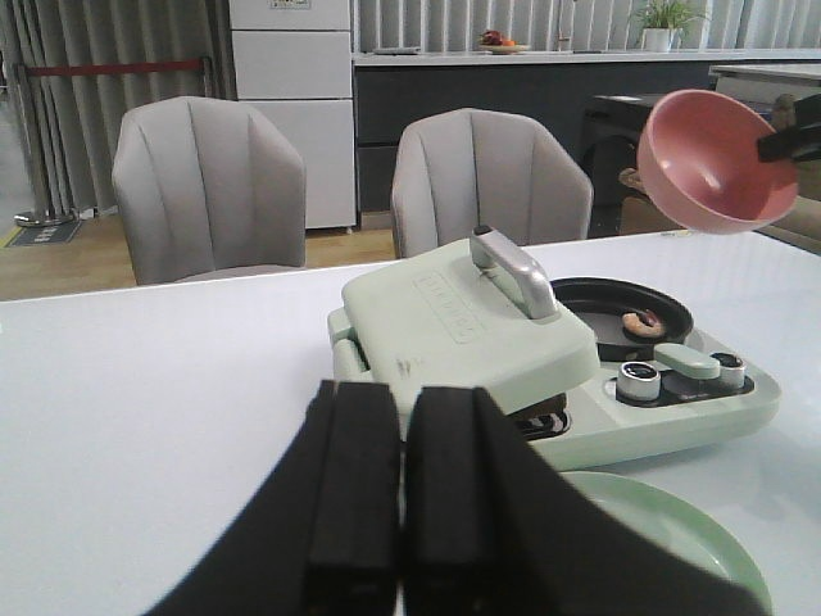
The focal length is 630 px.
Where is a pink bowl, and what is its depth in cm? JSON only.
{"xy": [706, 179], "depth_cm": 56.8}
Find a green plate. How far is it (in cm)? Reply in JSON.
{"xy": [657, 513], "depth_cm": 47.4}
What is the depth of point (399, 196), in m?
1.386
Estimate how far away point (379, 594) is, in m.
0.076
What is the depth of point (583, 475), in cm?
49.3
